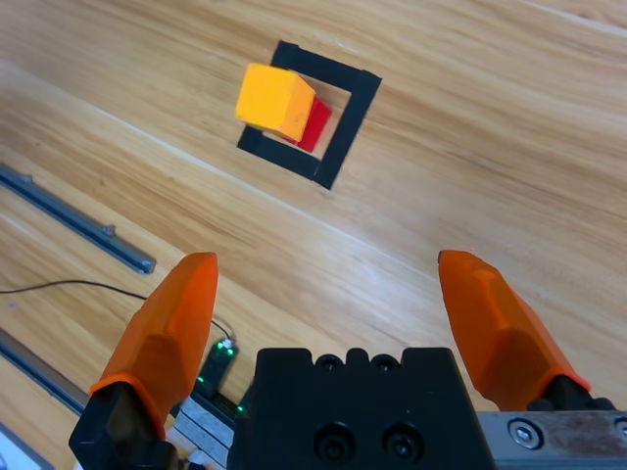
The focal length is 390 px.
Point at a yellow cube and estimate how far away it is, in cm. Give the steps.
Pixel: (275, 98)
Opposite edges: (240, 89), (310, 112)
Apparent span = sqrt((310 - 240)**2 + (112 - 89)**2) = 74 px
Real span ~ 5.3 cm
Depth = focal length * real span / apparent span = 390 * 5.3 / 74 = 27.9 cm
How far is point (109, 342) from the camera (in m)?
0.425
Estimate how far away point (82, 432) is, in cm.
7.3
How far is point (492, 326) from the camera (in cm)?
10.5
